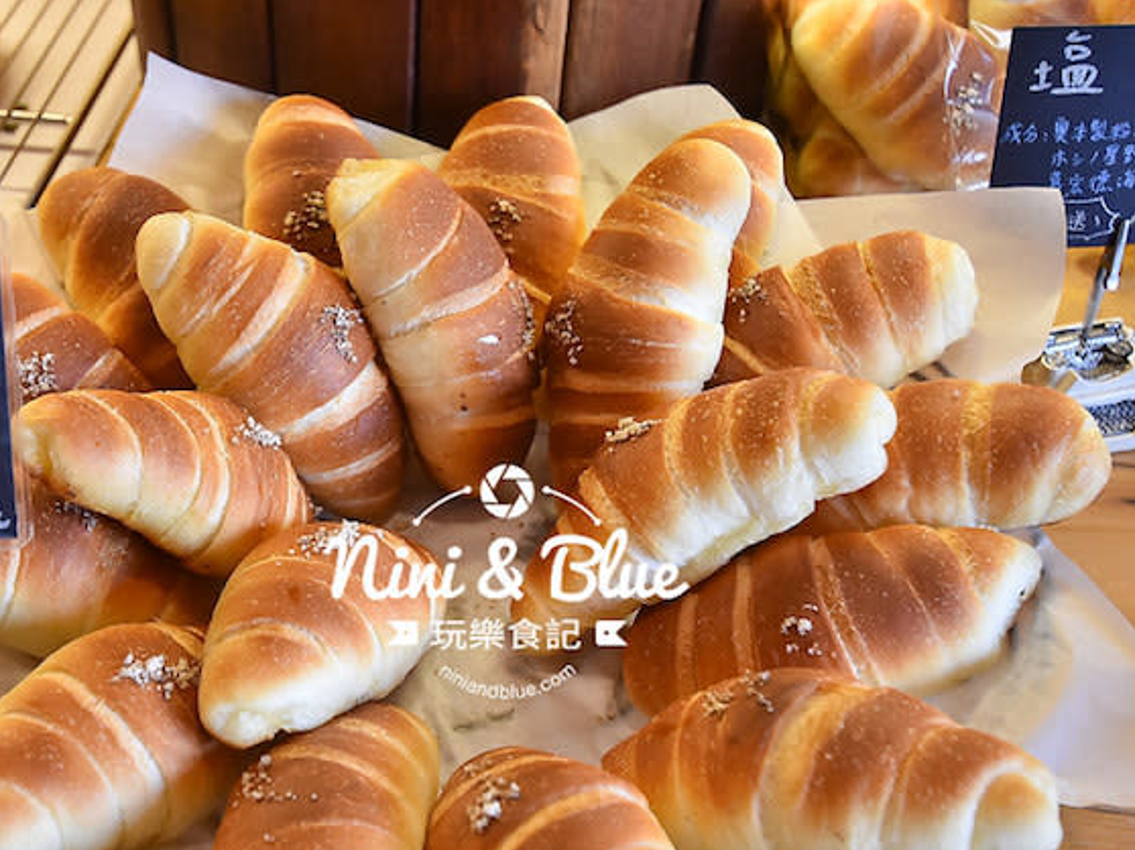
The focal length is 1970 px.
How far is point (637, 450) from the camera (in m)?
0.564
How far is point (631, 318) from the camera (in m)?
0.592
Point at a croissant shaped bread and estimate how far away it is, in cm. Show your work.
Position in the image: (834, 781)
Endpoints: (607, 757), (1058, 810)
Size in pixels = √((1058 - 607)² + (810 - 757)²) = 454 px
Physical size ≈ 11.3 cm
Distance from the camera = focal length · physical size / size in pixels = 1970 · 11.3 / 454 = 49.0 cm
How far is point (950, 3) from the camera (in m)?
0.701
